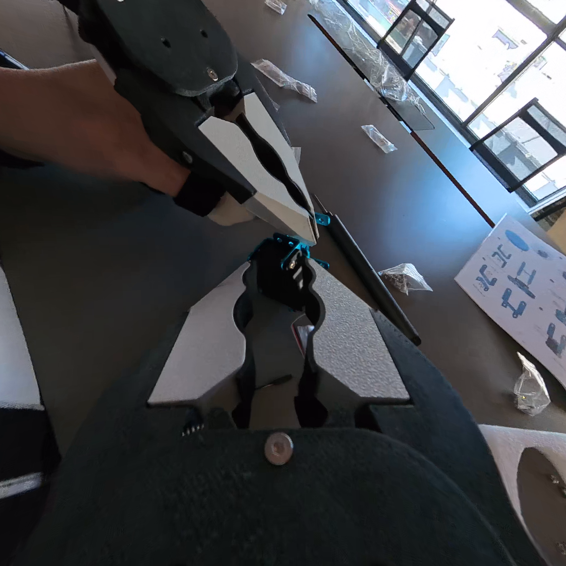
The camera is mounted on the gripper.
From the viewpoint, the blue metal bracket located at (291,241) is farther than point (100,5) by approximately 0.080 m.
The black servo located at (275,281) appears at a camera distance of 0.174 m.
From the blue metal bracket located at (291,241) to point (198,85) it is 0.098 m.
